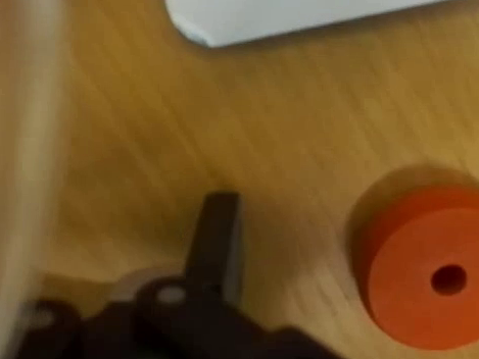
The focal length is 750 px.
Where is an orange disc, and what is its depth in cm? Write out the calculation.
Position in the image: (419, 302)
Opposite edges: (404, 191), (478, 338)
Size in pixels = √((478 − 404)² + (338 − 191)²) = 165 px
Physical size ≈ 3.8 cm
Distance = focal length × physical size / size in pixels = 750 × 3.8 / 165 = 17.3 cm
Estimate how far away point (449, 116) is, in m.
0.16
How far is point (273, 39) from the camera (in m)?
0.15
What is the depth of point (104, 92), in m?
0.15
